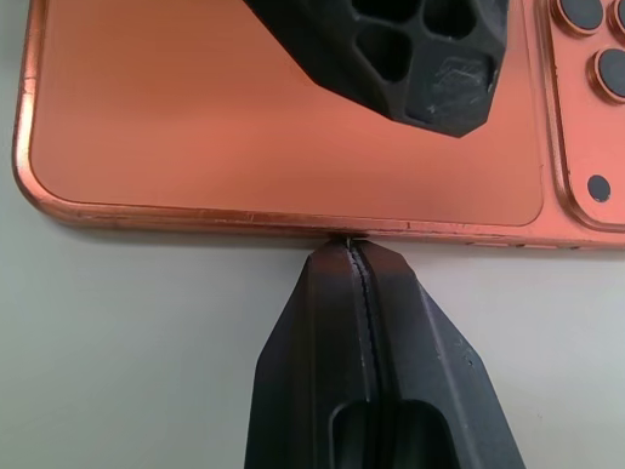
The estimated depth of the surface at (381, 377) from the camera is six centimetres.
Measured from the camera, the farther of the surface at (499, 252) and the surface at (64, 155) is the surface at (499, 252).
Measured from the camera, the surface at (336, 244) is nine centimetres away.
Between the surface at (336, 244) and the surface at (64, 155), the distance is five centimetres.
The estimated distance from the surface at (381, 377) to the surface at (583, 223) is seven centimetres.
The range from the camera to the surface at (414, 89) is six centimetres.
